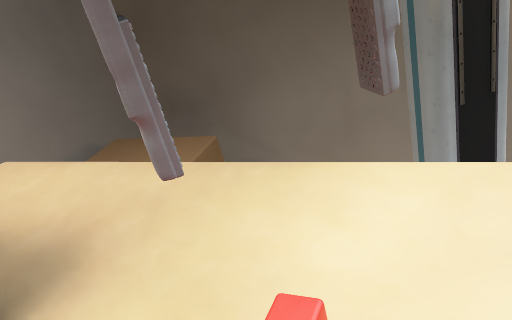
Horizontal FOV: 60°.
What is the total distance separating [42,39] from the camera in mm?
1745

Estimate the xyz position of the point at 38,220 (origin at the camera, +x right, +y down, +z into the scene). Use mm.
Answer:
(-292, 81, 597)

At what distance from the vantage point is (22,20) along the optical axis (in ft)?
5.478

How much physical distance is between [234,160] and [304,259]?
179.2 cm

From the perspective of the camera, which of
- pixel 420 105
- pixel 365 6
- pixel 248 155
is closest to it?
pixel 365 6

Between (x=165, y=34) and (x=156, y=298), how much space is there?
1734mm

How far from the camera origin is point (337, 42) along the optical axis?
5.518 feet

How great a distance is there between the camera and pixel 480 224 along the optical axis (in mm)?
391

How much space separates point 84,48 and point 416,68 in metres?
1.510

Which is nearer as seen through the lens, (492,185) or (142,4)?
(492,185)

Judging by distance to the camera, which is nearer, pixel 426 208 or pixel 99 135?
pixel 426 208

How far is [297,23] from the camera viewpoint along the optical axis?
1.706 metres

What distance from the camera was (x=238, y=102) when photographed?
2002 mm

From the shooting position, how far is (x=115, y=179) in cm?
65.3

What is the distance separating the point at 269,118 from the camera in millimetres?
1981

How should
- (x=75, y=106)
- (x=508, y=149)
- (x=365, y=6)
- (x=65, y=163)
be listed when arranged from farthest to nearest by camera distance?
(x=75, y=106)
(x=508, y=149)
(x=65, y=163)
(x=365, y=6)

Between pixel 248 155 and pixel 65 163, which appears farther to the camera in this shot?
pixel 248 155

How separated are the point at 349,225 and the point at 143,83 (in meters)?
0.304

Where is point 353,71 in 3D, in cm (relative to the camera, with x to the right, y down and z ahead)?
(37.6, -34.2, 171.6)

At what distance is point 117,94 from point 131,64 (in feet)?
6.699

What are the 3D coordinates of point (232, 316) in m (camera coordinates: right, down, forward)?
(-0.019, 0.129, 0.366)

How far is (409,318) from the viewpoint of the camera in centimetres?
32.4

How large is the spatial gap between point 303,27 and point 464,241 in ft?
4.746
